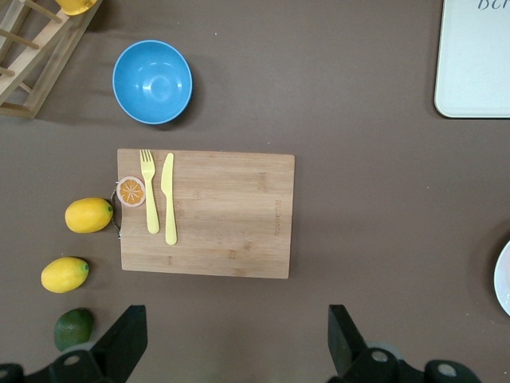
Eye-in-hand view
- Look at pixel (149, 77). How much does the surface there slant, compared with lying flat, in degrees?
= 20
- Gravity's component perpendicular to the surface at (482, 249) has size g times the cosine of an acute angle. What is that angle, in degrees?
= 0
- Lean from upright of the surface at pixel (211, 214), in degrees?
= 89
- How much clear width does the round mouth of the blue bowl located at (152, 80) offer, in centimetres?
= 12
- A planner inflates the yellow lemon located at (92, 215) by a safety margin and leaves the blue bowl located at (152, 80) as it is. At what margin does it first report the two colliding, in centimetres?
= 16
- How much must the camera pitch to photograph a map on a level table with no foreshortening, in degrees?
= 9
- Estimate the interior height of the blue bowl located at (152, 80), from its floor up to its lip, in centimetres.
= 4
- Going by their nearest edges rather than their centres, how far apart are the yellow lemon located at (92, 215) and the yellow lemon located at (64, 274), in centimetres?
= 6
